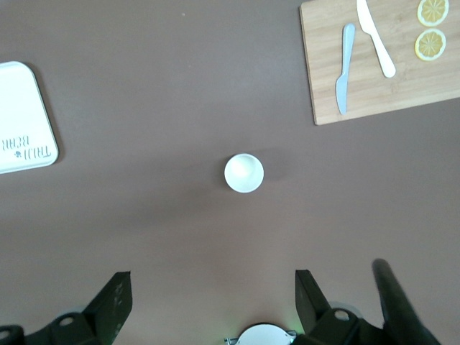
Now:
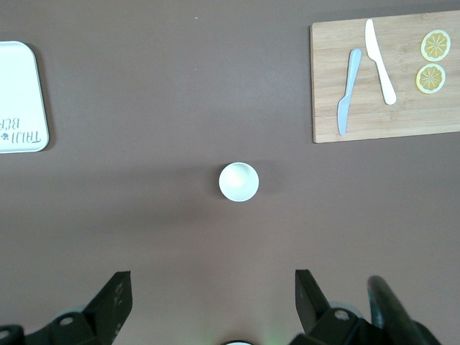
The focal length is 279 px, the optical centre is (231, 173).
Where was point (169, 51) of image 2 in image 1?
[161, 51]
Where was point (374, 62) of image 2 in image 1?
[369, 35]
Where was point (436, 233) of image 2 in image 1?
[449, 201]
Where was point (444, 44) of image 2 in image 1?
[442, 7]
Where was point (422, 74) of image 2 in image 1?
[421, 41]
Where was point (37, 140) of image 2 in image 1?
[47, 154]
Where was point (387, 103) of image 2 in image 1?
[387, 76]
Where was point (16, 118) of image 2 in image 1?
[26, 136]
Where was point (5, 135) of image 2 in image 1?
[18, 153]
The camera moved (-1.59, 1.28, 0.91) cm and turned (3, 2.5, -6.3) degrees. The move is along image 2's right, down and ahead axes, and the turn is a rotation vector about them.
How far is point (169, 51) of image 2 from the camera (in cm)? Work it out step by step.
In image 1: (161, 51)
Lens distortion: small
Corrected for the turn = (161, 51) rotated by (-3, -2.5, 6.3) degrees = (163, 59)
Parallax in y = 59 - 51 = 8 px, too small to triangulate
Estimated depth ≈ 56.4 cm
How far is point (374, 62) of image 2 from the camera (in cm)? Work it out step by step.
In image 1: (369, 35)
Lens distortion: small
Corrected for the turn = (369, 35) rotated by (-3, -2.5, 6.3) degrees = (364, 70)
Parallax in x = 364 - 374 = -10 px
Pixels from centre = 364 - 231 = 133 px
Depth = (focal length · move right - pixels from centre · move ahead) / parallax = (279 · (-1.59) - 133 · 0.91) / (-10) = (-443.61 - 121.03) / (-10) = -564.64 / (-10) = 56.5 cm
